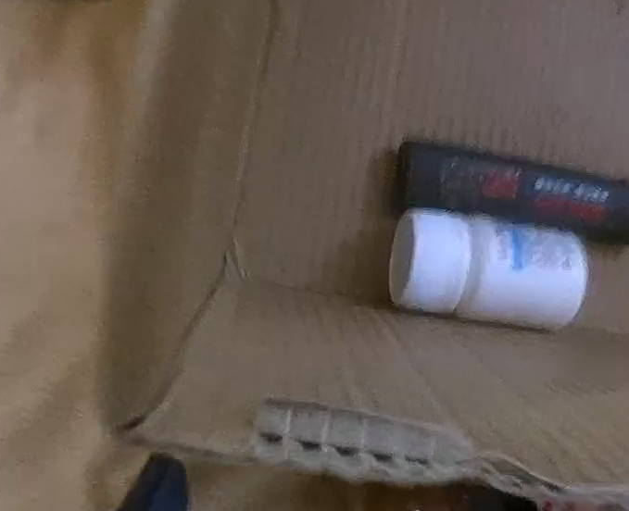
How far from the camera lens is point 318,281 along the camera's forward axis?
14.7 cm

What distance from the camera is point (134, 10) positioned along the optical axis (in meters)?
0.162

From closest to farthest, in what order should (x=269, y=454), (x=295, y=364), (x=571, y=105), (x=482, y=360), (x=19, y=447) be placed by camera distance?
(x=269, y=454)
(x=295, y=364)
(x=482, y=360)
(x=19, y=447)
(x=571, y=105)

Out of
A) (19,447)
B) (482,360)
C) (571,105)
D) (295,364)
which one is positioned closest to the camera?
(295,364)

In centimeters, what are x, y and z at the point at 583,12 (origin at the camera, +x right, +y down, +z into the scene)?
(8.1, -7.7, 15.0)

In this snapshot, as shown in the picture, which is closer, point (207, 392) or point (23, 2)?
point (207, 392)

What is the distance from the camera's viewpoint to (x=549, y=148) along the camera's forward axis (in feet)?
0.501

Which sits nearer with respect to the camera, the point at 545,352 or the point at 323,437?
the point at 323,437

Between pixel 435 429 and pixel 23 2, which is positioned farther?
pixel 23 2

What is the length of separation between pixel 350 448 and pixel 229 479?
84 millimetres

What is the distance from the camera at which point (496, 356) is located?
4.33 inches

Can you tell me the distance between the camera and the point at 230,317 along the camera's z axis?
10.4cm

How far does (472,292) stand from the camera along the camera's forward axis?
130 millimetres

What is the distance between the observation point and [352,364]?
8.7 centimetres

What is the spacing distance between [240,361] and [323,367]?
1.2cm

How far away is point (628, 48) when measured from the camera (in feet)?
0.498

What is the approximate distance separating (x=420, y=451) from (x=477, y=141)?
0.111 meters

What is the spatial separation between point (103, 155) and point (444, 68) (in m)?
0.096

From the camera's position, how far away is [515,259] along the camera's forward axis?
0.426 ft

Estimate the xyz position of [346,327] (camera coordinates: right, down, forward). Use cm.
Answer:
(0.6, 1.4, 11.2)

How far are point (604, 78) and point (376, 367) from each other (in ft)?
0.408

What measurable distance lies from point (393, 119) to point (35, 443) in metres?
0.126

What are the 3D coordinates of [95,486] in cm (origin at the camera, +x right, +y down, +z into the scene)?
(-5.5, 5.6, 12.6)
